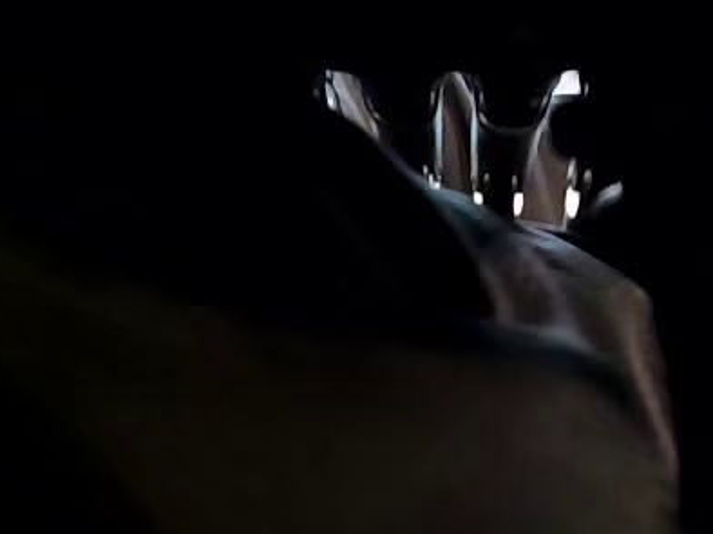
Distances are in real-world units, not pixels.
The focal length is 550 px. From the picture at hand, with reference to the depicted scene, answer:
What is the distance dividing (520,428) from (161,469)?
48mm

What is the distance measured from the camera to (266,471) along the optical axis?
72 millimetres

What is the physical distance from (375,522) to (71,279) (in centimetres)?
5.5

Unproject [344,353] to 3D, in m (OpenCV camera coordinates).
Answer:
(-0.002, 0.013, 0.084)

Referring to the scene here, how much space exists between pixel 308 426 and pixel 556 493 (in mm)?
35

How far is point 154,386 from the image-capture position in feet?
0.257

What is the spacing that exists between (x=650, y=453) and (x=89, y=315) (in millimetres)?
83

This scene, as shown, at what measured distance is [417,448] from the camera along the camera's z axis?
0.242 ft

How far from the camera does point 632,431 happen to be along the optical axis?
0.251 ft

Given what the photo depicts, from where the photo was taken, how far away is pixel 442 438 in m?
0.075

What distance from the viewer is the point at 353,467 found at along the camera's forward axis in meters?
0.073

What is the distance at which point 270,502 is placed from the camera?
0.069 m

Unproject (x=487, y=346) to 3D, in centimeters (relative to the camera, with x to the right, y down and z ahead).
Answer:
(2.1, 1.3, 8.4)

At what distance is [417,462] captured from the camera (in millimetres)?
73

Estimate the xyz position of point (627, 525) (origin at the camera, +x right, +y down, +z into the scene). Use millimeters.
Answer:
(35, 33, 65)

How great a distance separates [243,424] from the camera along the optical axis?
0.077 meters
